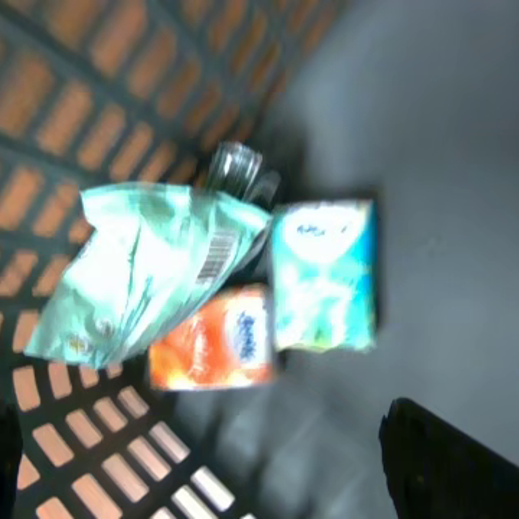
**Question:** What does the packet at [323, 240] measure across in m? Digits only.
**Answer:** 0.050

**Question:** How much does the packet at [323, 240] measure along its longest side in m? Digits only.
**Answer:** 0.075

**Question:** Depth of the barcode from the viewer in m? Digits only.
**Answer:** 0.205

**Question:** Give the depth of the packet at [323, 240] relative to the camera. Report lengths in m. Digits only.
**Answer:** 0.240

